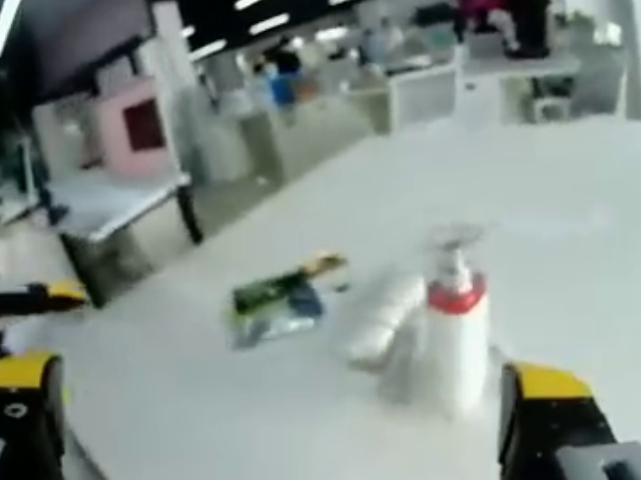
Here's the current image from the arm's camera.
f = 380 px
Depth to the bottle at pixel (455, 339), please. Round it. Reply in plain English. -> Seen from the camera, the bottle at pixel (455, 339) lies at a depth of 25 cm.
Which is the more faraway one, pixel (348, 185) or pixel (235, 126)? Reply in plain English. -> Of the two, pixel (348, 185) and pixel (235, 126), the farther is pixel (235, 126).
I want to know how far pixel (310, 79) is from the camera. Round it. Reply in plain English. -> Measured from the camera, pixel (310, 79) is 312 cm away.
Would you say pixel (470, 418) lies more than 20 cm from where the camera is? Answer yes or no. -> Yes
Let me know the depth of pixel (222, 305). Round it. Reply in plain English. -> From the viewpoint of this photo, pixel (222, 305) is 55 cm away.
